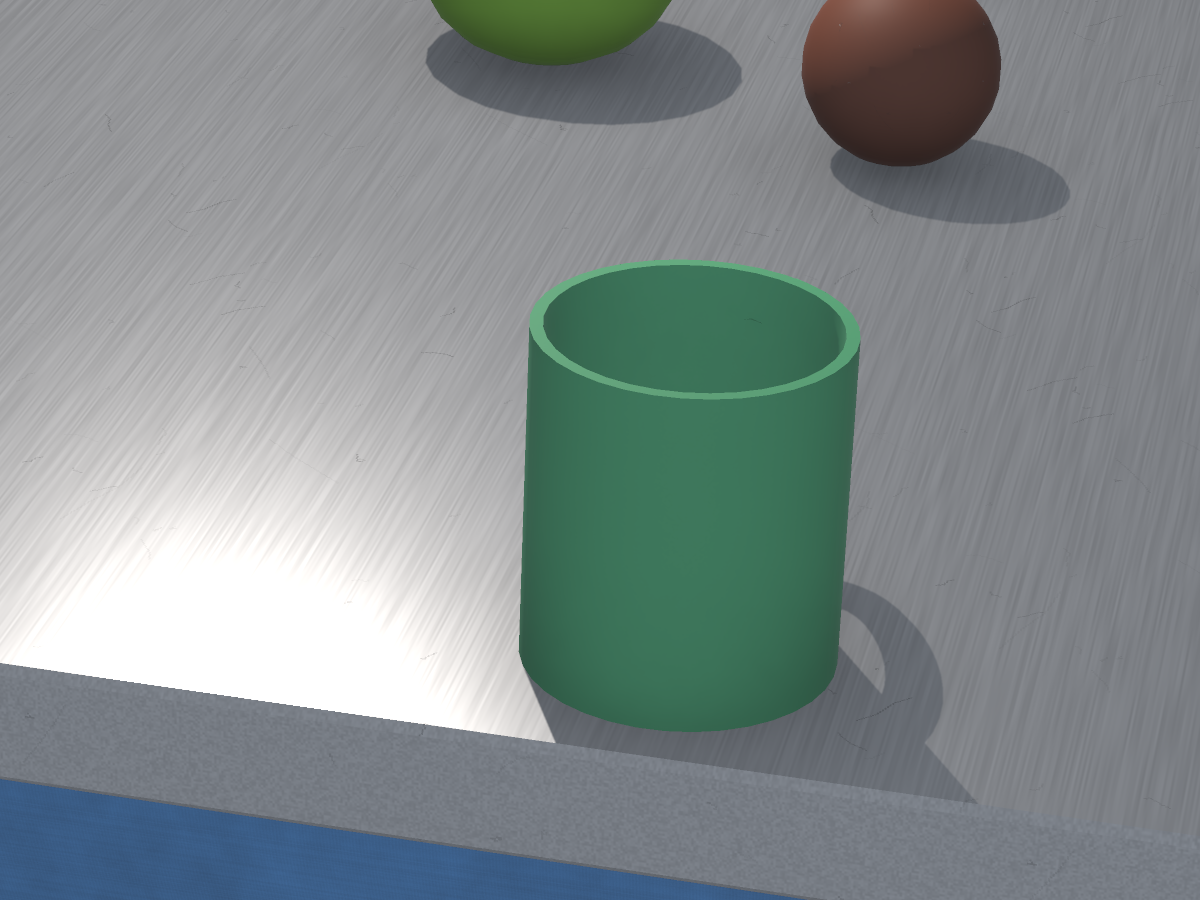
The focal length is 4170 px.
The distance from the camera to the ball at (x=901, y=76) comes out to 1160mm.
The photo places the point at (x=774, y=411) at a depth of 874mm.
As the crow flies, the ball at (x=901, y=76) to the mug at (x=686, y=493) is 310mm.
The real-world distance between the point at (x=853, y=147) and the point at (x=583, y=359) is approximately 270mm.
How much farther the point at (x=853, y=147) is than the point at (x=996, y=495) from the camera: 169mm.
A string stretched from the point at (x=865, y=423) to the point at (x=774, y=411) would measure 173mm.
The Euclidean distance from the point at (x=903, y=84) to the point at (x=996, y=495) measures 187mm.
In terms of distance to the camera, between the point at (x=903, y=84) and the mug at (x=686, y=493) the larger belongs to the point at (x=903, y=84).
